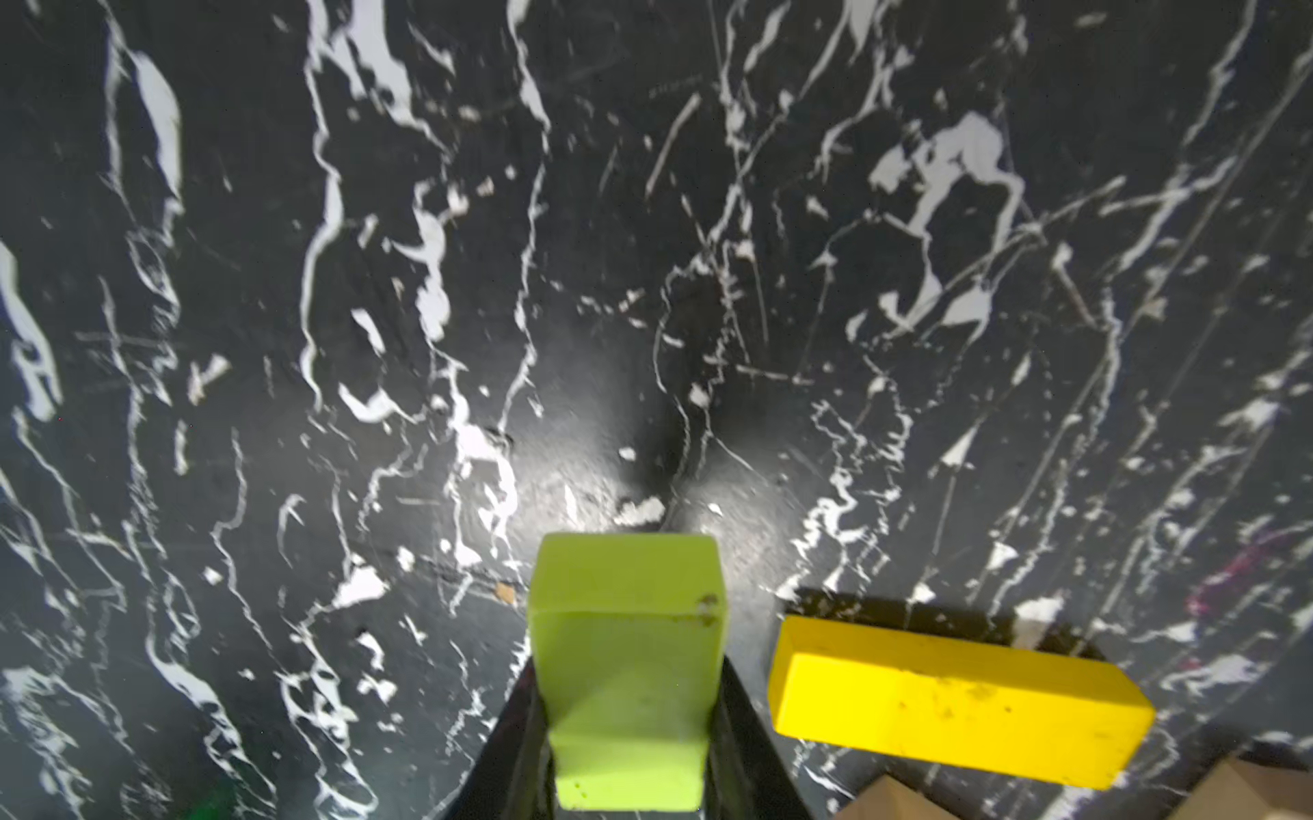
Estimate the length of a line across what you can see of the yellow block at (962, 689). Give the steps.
True span ≈ 3.5 cm
Endpoints: (950, 765), (971, 643)
Apparent span = √((971 − 950)² + (765 − 643)²) = 124 px
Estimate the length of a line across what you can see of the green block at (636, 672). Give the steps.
True span ≈ 3.0 cm
Endpoints: (536, 672), (719, 673)
Apparent span = √((719 − 536)² + (673 − 672)²) = 183 px
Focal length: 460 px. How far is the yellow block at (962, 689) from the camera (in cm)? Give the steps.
Distance from the camera = focal length × true span ÷ apparent span = 460 × 3.5 ÷ 124 = 13.0 cm
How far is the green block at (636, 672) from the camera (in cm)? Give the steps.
Distance from the camera = focal length × true span ÷ apparent span = 460 × 3.0 ÷ 183 = 7.5 cm
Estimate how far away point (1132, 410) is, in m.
0.107
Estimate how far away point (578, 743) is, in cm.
8.3
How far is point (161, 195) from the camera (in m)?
0.119
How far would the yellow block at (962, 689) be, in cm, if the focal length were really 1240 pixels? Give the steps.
Distance from the camera = focal length × true span ÷ apparent span = 1240 × 3.5 ÷ 124 = 35.0 cm
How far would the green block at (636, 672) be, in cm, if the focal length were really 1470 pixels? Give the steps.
Distance from the camera = focal length × true span ÷ apparent span = 1470 × 3.0 ÷ 183 = 24.1 cm
